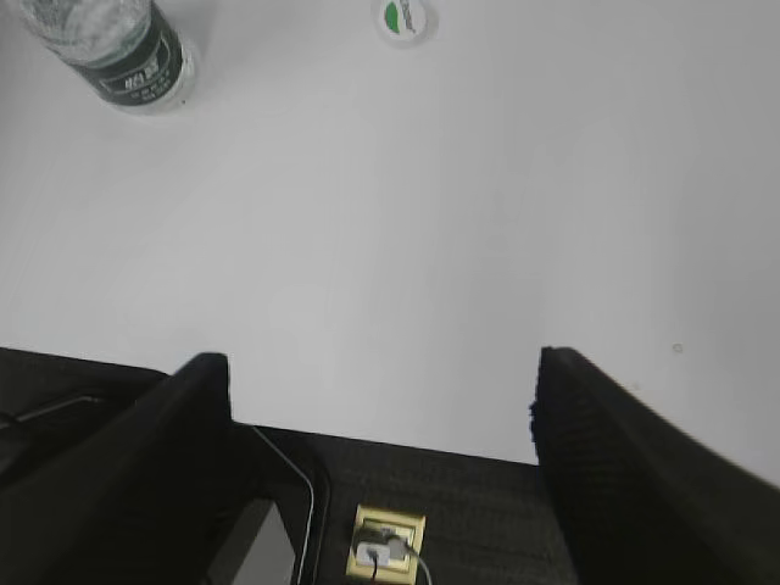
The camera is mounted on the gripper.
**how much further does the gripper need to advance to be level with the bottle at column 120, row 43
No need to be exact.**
22 cm

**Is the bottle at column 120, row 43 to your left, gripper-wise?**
yes

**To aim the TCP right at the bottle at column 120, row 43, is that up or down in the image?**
up

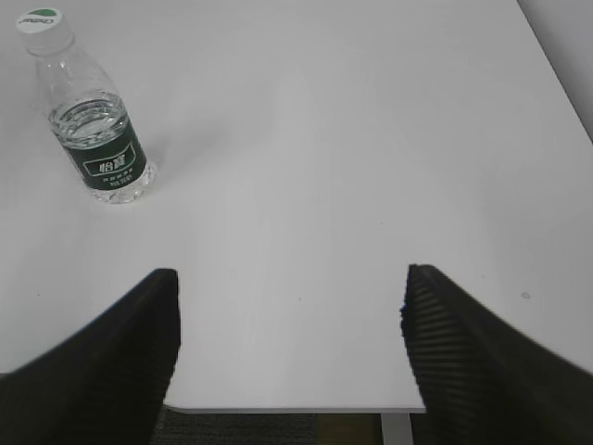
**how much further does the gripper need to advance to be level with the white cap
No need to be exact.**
23 cm

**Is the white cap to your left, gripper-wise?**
yes

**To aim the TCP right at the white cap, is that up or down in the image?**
up

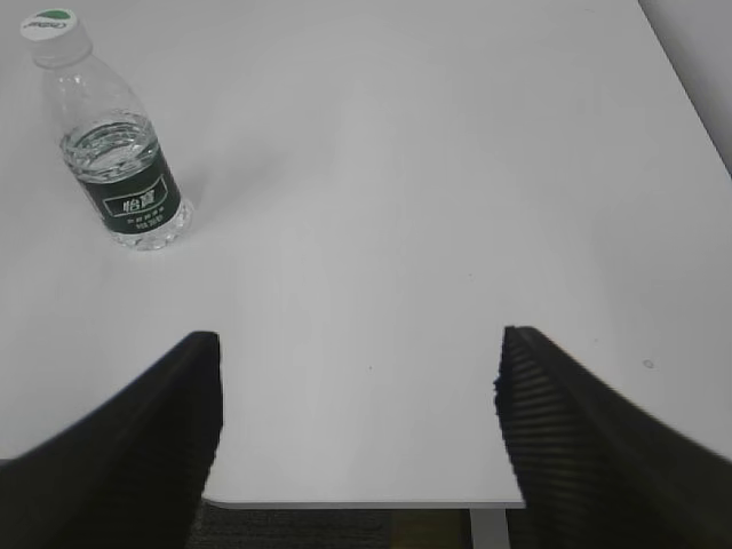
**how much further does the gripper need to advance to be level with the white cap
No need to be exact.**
23 cm

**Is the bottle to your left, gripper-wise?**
yes

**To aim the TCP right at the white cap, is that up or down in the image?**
up

